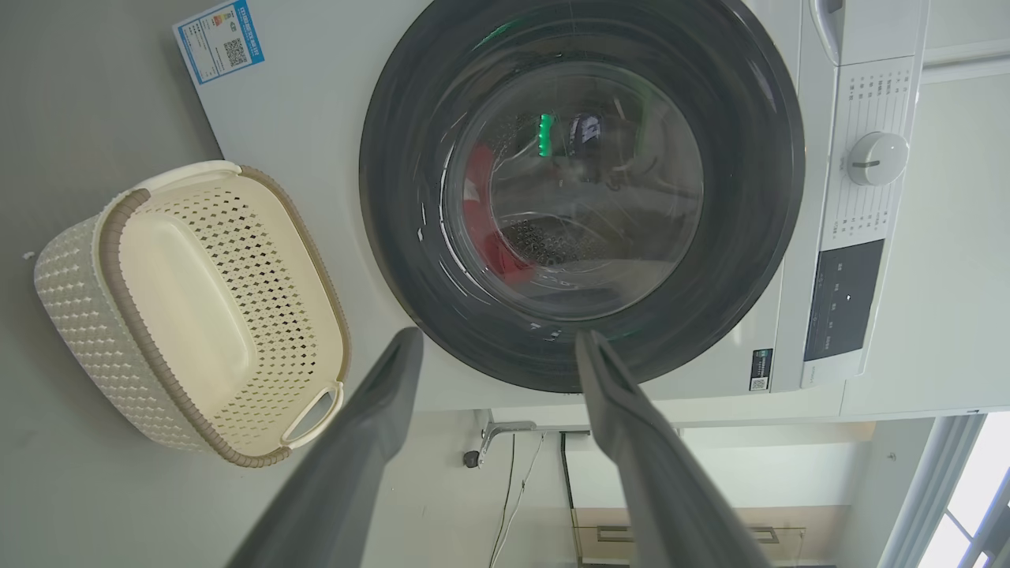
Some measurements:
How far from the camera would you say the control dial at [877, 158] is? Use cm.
33.7 cm
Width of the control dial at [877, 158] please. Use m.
0.051 m
